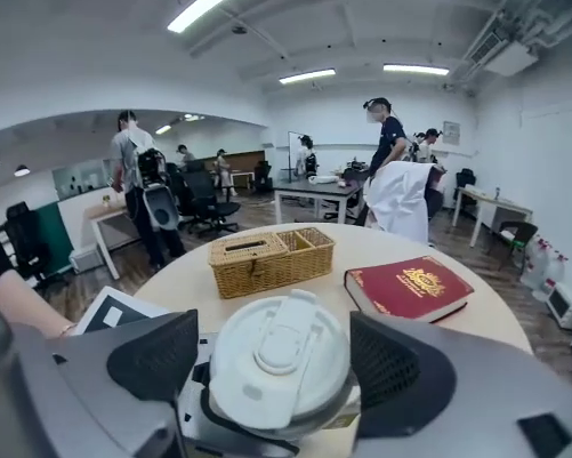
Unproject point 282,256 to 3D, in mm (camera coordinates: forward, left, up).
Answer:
(385, 7, -62)

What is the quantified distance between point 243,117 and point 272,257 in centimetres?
487.7

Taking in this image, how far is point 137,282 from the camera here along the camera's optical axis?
4.646 feet

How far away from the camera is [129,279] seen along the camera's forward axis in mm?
1444

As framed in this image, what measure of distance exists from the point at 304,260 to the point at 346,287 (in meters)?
0.124

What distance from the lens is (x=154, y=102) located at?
2.142 metres

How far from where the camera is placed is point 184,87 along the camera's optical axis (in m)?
2.500

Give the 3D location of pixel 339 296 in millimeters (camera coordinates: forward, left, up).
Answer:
(384, -127, -157)

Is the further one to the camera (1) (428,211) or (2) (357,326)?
(1) (428,211)

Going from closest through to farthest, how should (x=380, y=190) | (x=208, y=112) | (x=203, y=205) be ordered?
(x=380, y=190) → (x=203, y=205) → (x=208, y=112)

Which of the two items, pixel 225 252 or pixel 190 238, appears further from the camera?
pixel 190 238

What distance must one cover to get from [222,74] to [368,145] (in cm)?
404.1

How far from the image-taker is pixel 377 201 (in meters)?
1.058

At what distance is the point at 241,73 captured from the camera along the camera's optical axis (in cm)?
350.9

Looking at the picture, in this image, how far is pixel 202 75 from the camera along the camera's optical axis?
8.913 ft

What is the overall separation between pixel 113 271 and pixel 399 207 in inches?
106.22

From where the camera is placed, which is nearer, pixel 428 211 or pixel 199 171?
pixel 428 211

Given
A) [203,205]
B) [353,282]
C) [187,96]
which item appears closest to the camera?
[353,282]

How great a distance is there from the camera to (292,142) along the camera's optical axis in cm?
392.1

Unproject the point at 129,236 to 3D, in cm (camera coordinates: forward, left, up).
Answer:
(217.1, 253.9, -13.8)

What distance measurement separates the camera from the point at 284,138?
4.900 meters

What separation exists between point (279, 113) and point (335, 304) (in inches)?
222.97

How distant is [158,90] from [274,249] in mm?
3816
